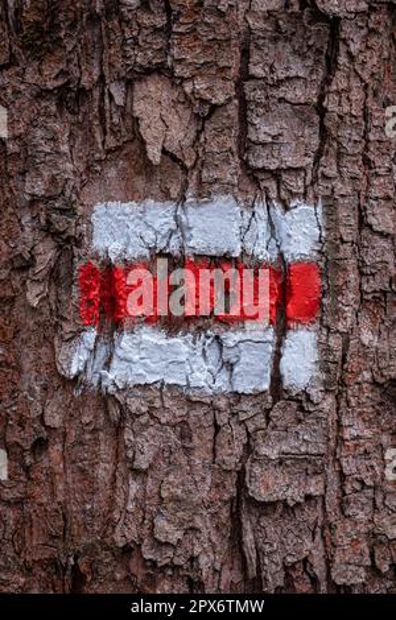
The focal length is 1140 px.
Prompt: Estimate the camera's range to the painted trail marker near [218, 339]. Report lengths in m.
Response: The camera sees the painted trail marker near [218, 339] at a depth of 0.555m.

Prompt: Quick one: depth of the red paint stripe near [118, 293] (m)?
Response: The red paint stripe near [118, 293] lies at roughly 0.555m from the camera.

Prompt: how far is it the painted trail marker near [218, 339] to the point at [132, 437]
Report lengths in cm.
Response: The distance of the painted trail marker near [218, 339] from the point at [132, 437] is about 6.4cm.

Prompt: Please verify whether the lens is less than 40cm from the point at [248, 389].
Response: No.

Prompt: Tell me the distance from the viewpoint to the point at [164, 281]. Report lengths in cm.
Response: The camera sees the point at [164, 281] at a depth of 55.3cm.

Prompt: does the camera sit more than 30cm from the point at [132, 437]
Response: Yes.

